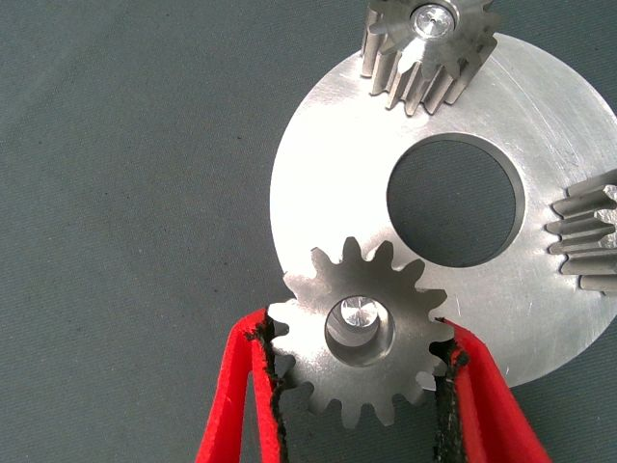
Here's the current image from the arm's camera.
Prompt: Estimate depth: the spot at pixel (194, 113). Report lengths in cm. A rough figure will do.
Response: Estimated at 15 cm.

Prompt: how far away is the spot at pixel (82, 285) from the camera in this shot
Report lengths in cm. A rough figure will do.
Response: About 14 cm.

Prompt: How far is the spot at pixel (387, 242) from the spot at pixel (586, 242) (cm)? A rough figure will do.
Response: Estimated: 8 cm.

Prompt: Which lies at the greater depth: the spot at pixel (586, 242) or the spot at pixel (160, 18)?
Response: The more distant is the spot at pixel (160, 18).

